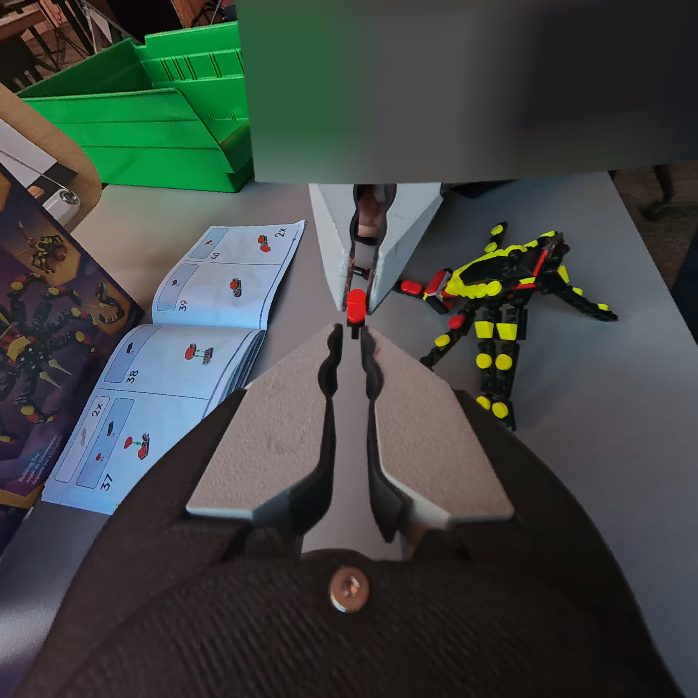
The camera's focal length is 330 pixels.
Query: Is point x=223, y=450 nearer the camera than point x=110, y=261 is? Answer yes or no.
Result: Yes
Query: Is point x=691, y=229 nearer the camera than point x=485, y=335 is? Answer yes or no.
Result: No
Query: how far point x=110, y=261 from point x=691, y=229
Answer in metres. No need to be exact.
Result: 1.72
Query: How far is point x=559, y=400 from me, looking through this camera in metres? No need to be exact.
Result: 0.18
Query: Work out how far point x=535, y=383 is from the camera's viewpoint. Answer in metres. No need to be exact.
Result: 0.19
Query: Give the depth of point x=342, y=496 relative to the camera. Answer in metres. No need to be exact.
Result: 0.17
